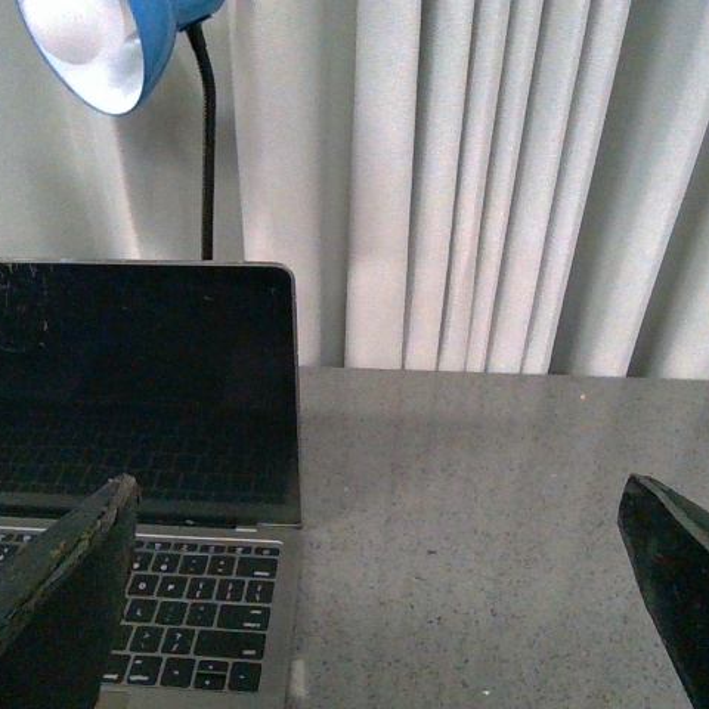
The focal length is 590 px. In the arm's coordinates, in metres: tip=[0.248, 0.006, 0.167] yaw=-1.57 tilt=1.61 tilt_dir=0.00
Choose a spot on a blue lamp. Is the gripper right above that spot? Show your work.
Blue lamp: at (107, 45)
Going straight down, the gripper lands: below the picture
Gap right in the picture: about -0.139 m
Gap up in the picture: about 0.332 m
Picture right, in the arm's axes = (cos(yaw), sin(yaw)) = (cos(-1.57), sin(-1.57)) = (0.001, -1.000)
Picture up, in the arm's axes = (-sin(yaw), cos(yaw)) = (1.000, 0.001)
Move = gap right * picture right + gap up * picture up = -0.139 * (0.001, -1.000) + 0.332 * (1.000, 0.001) = (0.332, 0.139) m
New position = tip + move = (0.248, 0.006) + (0.332, 0.139) = (0.580, 0.145) m
Length of the move = sqrt(0.332^2 + 0.139^2) = 0.360 m
Lined up (within 0.02 m)? 0.360 >= 0.02, so no
